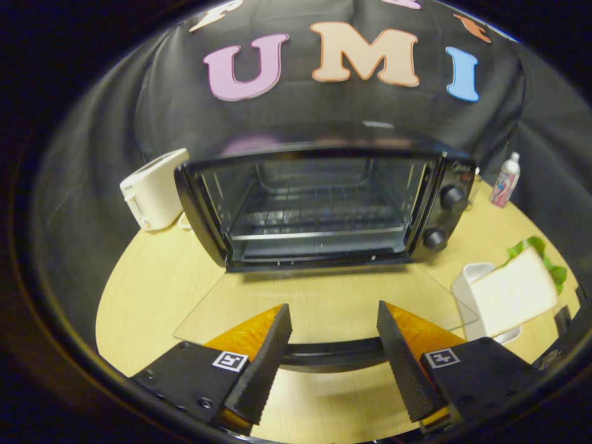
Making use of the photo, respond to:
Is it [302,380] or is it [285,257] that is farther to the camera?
[285,257]

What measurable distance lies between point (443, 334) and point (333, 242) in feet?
0.70

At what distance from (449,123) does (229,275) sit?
838mm

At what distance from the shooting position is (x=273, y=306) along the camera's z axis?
0.24 metres

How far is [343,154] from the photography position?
6.78 inches

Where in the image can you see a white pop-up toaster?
(153,189)

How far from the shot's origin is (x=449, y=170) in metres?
0.16

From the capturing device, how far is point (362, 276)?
26.8 centimetres

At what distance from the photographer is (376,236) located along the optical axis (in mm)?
272

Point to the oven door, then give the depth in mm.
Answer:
(326, 308), 233 mm

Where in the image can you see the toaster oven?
(323,206)

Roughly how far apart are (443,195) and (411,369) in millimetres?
209

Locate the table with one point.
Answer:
(147, 290)

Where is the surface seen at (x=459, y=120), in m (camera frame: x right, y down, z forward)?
(0.562, -0.451, 0.463)

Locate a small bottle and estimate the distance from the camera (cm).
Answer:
(505, 179), 30.6 cm

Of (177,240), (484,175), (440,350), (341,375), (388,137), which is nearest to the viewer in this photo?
(440,350)

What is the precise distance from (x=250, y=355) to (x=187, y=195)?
0.19 m

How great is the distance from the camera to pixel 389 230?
255 mm

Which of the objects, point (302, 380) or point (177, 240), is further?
point (177, 240)

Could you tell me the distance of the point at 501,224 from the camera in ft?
0.99

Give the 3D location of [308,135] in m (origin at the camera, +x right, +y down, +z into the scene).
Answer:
(0.010, -0.113, 0.213)

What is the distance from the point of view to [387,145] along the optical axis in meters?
0.17

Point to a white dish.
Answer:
(469, 277)
